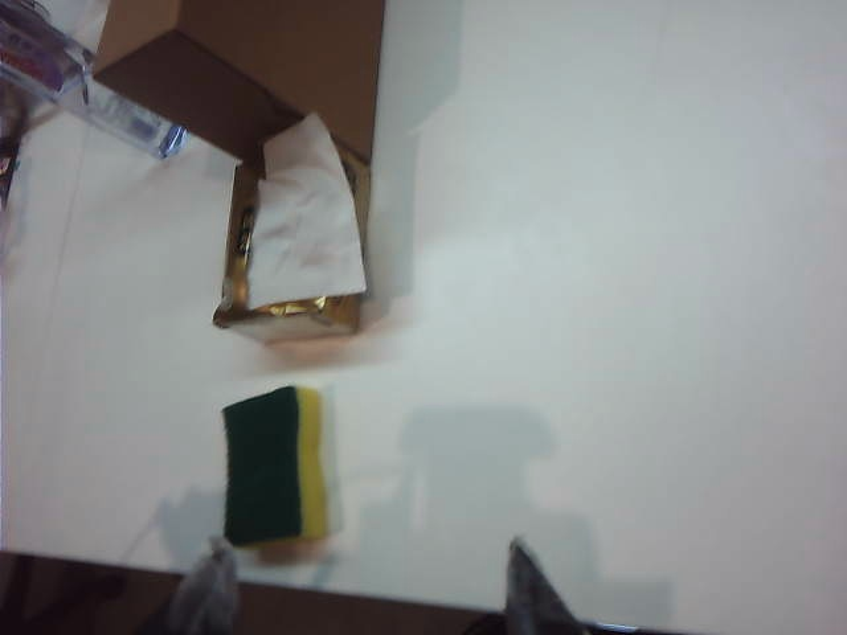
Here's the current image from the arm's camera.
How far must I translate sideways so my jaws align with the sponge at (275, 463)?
Left by 10.2 centimetres

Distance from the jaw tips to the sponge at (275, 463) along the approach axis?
23.4 centimetres

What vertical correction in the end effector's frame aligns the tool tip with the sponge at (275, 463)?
Down by 22.0 centimetres

